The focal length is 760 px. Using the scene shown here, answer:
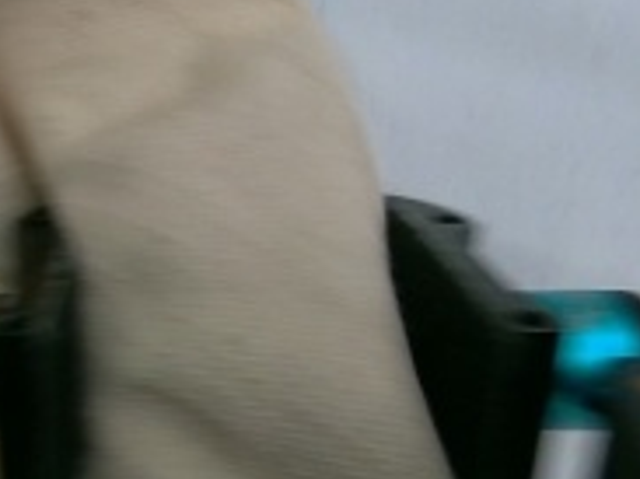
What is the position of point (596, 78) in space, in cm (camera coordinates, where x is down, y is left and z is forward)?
(-2.5, -4.1, 12.8)

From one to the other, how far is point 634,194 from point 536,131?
1.7cm

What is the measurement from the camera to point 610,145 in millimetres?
127

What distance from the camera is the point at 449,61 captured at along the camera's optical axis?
12.4cm

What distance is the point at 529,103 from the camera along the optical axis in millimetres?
126

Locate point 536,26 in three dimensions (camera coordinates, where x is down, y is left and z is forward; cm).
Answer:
(-3.3, -3.3, 12.8)

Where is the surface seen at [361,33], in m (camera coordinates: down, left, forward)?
(-0.032, -0.006, 0.121)

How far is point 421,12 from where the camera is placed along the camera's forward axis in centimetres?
12.5

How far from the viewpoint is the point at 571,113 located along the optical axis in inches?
4.98

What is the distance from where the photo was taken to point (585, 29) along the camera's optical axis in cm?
12.9

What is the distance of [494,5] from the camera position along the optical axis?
0.417ft

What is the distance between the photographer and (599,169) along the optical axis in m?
0.126

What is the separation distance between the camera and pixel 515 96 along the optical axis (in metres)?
0.125

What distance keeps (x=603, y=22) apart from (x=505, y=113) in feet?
0.072
